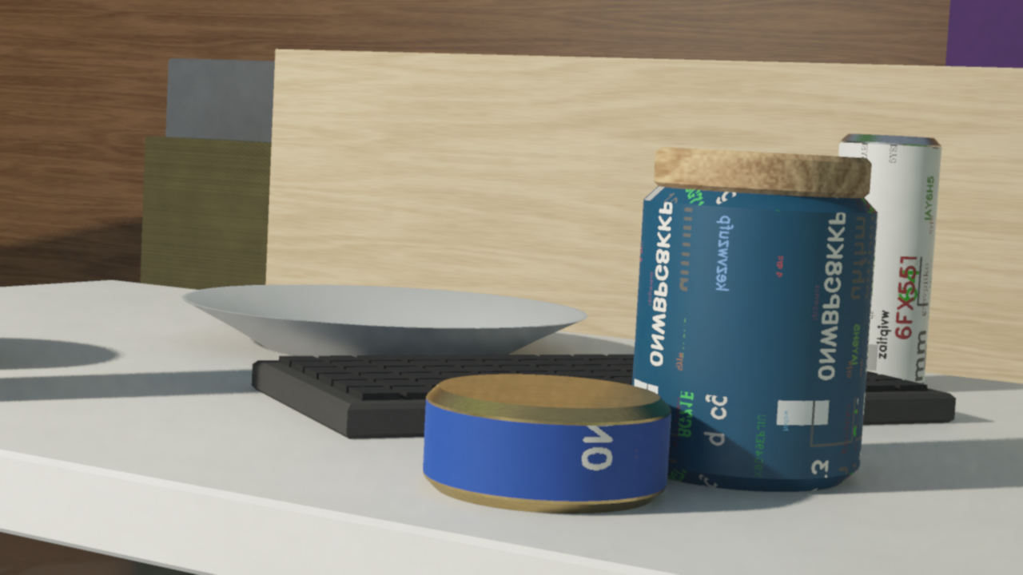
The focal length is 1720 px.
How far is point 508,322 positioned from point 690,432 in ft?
1.363

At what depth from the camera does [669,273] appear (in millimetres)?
622

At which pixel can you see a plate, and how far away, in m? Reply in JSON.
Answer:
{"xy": [382, 313], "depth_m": 1.056}

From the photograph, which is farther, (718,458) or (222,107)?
(222,107)

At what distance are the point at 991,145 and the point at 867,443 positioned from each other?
50.0 cm

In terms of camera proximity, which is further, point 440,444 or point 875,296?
point 875,296

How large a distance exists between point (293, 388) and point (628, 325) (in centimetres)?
60.6

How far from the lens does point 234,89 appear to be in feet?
11.107

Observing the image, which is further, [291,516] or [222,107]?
[222,107]

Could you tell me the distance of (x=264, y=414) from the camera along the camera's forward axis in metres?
0.728

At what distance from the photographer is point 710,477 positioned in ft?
2.021

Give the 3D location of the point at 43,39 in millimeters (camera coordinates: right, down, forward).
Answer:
(-989, -525, 3636)

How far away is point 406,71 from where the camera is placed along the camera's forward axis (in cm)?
140.2

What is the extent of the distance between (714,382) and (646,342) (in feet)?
0.114

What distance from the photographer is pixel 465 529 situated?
1.750ft

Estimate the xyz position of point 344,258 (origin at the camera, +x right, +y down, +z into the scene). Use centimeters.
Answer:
(-14.0, -2.4, 144.1)

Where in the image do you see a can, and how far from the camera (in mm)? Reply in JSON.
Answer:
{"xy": [547, 443], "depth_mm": 557}

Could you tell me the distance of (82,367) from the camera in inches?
32.86

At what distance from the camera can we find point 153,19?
139.93 inches
